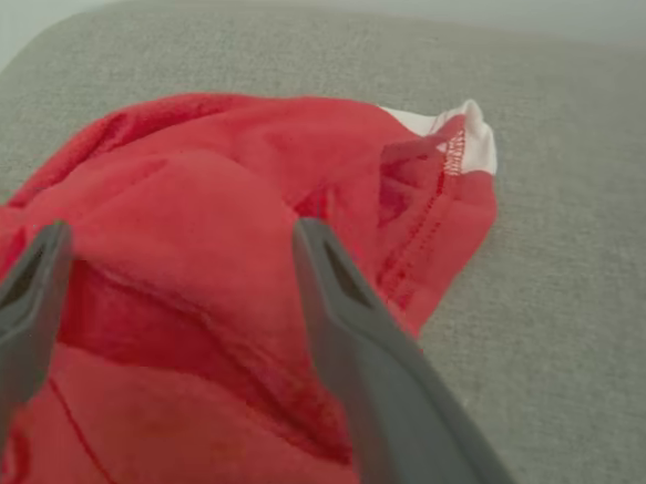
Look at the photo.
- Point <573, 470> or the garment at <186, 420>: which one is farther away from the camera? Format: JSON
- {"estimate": "point <573, 470>"}
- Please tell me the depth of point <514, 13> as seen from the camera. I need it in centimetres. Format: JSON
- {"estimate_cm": 41.2}
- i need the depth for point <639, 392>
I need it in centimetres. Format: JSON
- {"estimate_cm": 17.6}
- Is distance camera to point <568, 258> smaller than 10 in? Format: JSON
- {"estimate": true}
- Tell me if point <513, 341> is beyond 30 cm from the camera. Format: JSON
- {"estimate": false}
